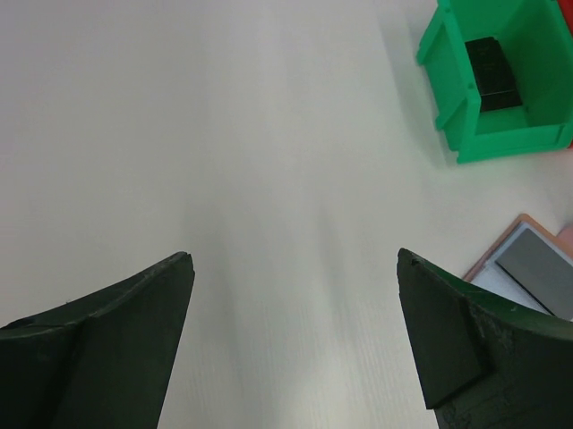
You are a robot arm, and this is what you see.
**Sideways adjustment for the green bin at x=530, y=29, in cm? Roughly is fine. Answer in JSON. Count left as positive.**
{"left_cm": -26}

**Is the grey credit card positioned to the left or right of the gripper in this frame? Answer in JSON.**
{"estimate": "right"}

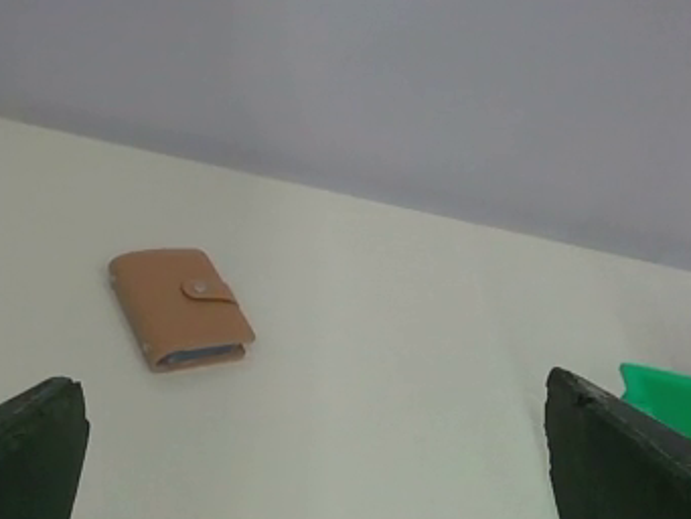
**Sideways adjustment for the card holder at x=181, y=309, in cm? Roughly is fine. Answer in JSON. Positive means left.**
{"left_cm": 9}

